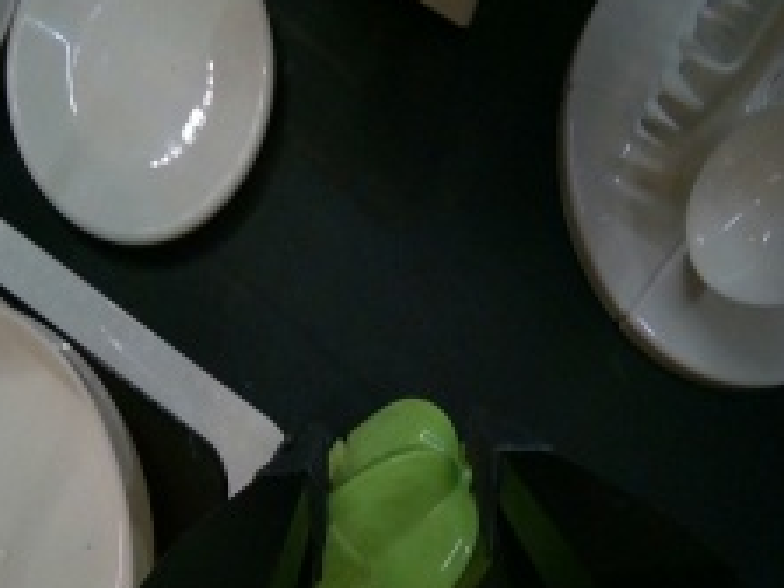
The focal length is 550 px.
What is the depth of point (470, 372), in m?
0.20
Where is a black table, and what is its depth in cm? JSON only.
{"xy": [407, 267], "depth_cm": 20.8}
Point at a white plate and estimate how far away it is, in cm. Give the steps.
Position in the image: (138, 75)
Opposite edges: (8, 89), (271, 89)
Size in pixels = 271 - 8 = 263 px
Actual size ≈ 10.1 cm
Depth = focal length × actual size / size in pixels = 550 × 10.1 / 263 = 21.1 cm
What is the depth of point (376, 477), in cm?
14.0
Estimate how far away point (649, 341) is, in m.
0.20
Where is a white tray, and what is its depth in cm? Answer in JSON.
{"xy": [26, 460], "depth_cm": 18.8}
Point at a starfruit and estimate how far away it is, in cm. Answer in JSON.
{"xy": [386, 537], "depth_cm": 13.8}
